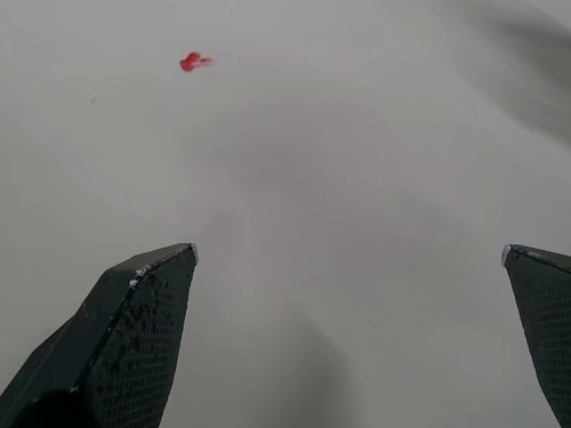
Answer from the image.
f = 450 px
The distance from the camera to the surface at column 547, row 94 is 250 mm.
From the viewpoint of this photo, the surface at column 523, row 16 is 300 mm away.
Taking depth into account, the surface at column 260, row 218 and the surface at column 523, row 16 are 259 mm apart.
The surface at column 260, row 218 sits 162 mm from the camera.
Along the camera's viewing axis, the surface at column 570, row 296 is 73 mm out.
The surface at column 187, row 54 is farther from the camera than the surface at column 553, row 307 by 127 mm.
